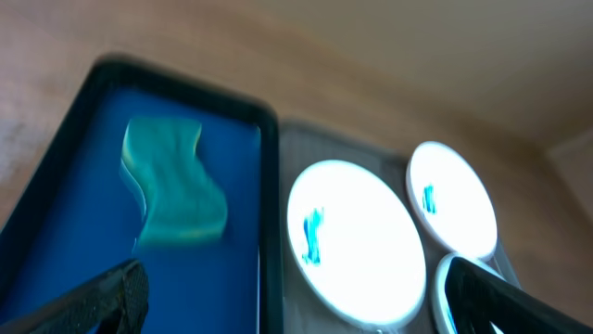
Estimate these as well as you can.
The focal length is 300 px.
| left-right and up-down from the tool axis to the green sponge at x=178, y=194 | 9.8 cm left; 5.7 cm down. |
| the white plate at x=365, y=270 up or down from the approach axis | Down. |
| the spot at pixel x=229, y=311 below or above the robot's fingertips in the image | Below. |
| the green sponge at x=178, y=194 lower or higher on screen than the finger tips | Higher. |
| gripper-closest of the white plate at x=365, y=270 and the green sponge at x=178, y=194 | The green sponge. |
